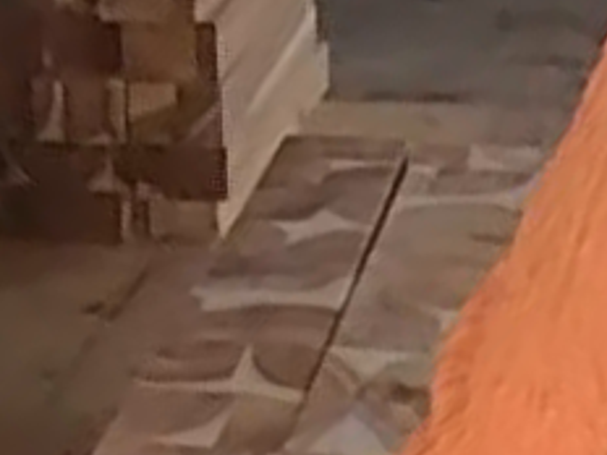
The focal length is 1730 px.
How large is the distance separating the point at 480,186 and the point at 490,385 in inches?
17.82

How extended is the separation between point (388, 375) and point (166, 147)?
52.7 cm

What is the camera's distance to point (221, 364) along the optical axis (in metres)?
0.650

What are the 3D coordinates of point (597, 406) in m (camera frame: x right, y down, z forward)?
(0.056, 0.035, 0.342)

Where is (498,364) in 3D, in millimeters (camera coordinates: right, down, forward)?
(40, 29, 367)

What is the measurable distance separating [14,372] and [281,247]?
312 mm

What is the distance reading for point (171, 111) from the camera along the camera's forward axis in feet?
3.694

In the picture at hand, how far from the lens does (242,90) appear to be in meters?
1.182

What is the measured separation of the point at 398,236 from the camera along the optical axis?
76.1cm

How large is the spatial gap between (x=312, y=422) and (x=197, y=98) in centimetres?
55.0

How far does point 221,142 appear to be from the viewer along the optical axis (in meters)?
1.140

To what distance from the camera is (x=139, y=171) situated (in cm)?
114.9

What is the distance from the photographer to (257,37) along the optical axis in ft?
3.978

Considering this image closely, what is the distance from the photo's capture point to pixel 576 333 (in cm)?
34.3

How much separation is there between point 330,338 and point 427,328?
37mm

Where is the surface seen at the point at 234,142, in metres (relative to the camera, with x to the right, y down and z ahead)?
(-0.046, -0.057, 1.160)

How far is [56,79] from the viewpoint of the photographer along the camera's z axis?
1156 millimetres
